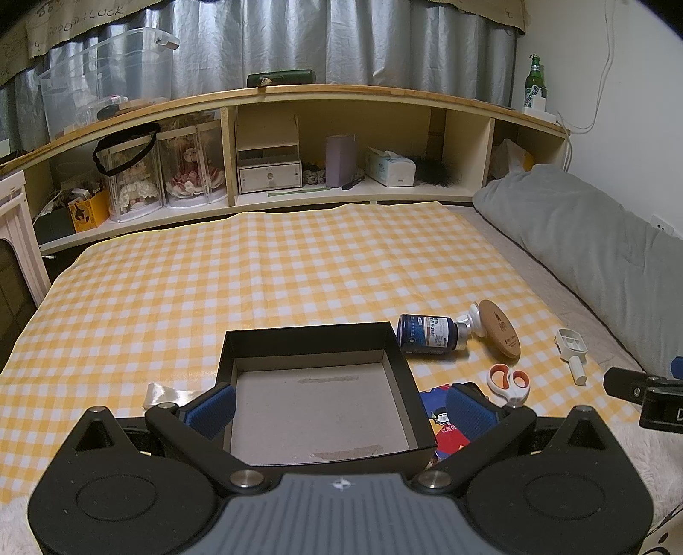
Input: Give the 3D distance separating point (166, 238) and point (560, 203).
Output: 36.6 inches
Input: Of the two, point (166, 238) and point (131, 300), which one is farther back?
Output: point (166, 238)
Input: Is the distance from the camera to point (450, 68) smaller than the distance from the camera to point (549, 223)?
Output: no
Input: I'd like to know the distance between point (486, 465) and point (450, 68).
Output: 47.7 inches
